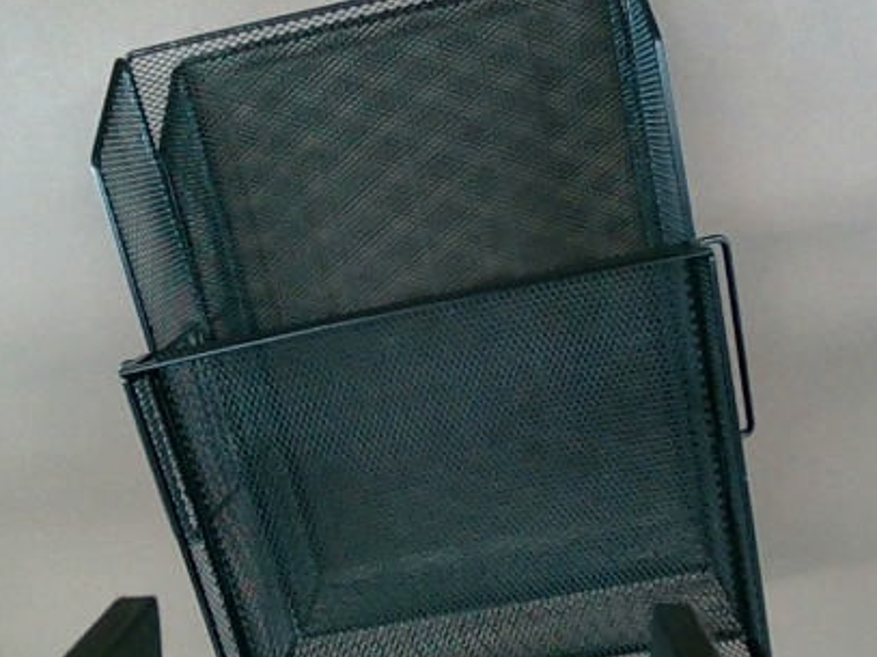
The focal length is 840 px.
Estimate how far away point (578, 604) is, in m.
0.449
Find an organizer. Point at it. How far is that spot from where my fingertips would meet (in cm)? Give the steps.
Where the fingertips would meet: at (413, 623), depth ~ 16.4 cm
Organizer: at (432, 390), depth ~ 49.7 cm
Ahead = object depth - fingertip depth = 49.7 - 16.4 = 33.3 cm
Right of the fingertips ~ -1.1 cm
Down from the fingertips ~ -1.8 cm
Distance = sqrt(ahead**2 + right**2 + down**2) = sqrt(33.3**2 + (-1.1)**2 + (-1.8)**2) = 33.4 cm
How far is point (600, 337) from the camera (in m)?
0.486
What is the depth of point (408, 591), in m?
0.503
